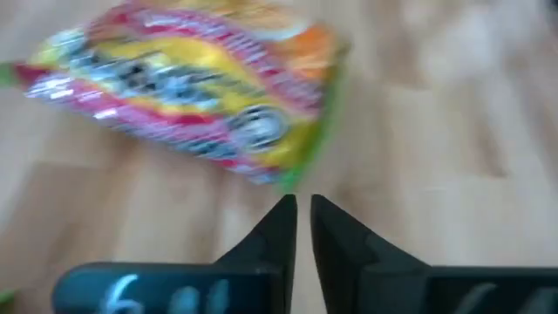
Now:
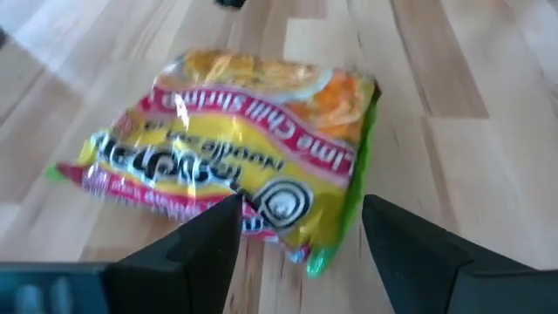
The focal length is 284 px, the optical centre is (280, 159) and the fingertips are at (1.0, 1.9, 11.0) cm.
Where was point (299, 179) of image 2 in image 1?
[275, 109]
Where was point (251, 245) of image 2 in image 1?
[214, 173]
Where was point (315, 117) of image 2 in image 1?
[290, 58]
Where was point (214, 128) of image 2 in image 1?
[193, 52]
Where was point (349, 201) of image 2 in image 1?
[317, 135]
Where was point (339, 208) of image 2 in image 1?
[308, 140]
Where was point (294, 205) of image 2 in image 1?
[269, 129]
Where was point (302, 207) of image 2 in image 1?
[276, 133]
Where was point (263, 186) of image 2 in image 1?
[240, 111]
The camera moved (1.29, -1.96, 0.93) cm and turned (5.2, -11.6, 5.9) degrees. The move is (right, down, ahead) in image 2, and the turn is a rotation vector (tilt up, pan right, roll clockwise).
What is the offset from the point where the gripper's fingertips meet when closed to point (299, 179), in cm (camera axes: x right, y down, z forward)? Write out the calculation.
Match in image 1: (275, 109)
Lens distortion: small
Corrected for the turn = (275, 109) rotated by (-5.2, 11.6, -5.9) degrees = (329, 133)
Disparity in y = 133 - 179 = -46 px
Pixels from centre = 133 - 159 = -26 px
Depth = (focal length × move down - pixels from centre × move ahead) / disparity = (284 × (-1.96) - (-26) × 0.93) / (-46) = (-556.64 - (-24.18)) / (-46) = -532.46 / (-46) = 11.6 cm
Right of the camera = (x - centre x) × depth / focal length = (299 - 280) × 11.6 / 284 = 0.8 cm
Down from the camera = (y - centre y) × depth / focal length = (179 - 159) × 11.6 / 284 = 0.8 cm
From the fingertips = (right, down, depth) - fingertips = (0.8, 0.8, 11.6) - (1.0, 1.9, 11.0) = (-0.2, -1.1, 0.6) cm
Between the fingers? maybe
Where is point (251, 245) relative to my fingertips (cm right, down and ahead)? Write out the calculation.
Match in image 1: (214, 173)
Lens distortion: small
Corrected for the turn = (214, 173) rotated by (-5.2, 11.6, -5.9) degrees = (275, 202)
Disparity in y = 202 - 245 = -43 px
Pixels from centre = 202 - 159 = 43 px
Depth = (focal length × move down - pixels from centre × move ahead) / disparity = (284 × (-1.96) - 43 × 0.93) / (-43) = (-556.64 - 39.99) / (-43) = -596.63 / (-43) = 13.9 cm
Right of the camera = (x - centre x) × depth / focal length = (251 - 280) × 13.9 / 284 = -1.4 cm
Down from the camera = (y - centre y) × depth / focal length = (245 - 159) × 13.9 / 284 = 4.2 cm
From the fingertips = (right, down, depth) - fingertips = (-1.4, 4.2, 13.9) - (1.0, 1.9, 11.0) = (-2.4, 2.3, 2.9) cm
Between the fingers? no
